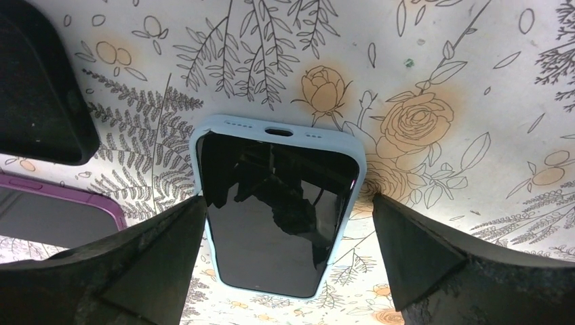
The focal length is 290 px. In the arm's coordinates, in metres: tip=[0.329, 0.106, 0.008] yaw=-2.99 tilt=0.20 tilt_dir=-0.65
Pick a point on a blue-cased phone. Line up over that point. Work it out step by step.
Blue-cased phone: at (278, 223)
Spot straight below the gripper: (288, 201)
Offset right in the image ≈ -0.005 m
Offset up in the image ≈ -0.011 m
Image right, in the arm's axes = (cos(yaw), sin(yaw)) = (cos(-2.99), sin(-2.99)) = (-0.989, -0.151)
Image up, in the arm's axes = (-sin(yaw), cos(yaw)) = (0.151, -0.989)
Move = offset right × image right + offset up × image up = -0.005 × (-0.989, -0.151) + (-0.011) × (0.151, -0.989) = (0.003, 0.012) m
Goal = tip + move = (0.329, 0.106) + (0.003, 0.012) = (0.332, 0.118) m
Length of the move = √(0.003² + 0.012²) = 0.012 m
Already lined up (within 0.02 m)? 0.012 < 0.02, so yes
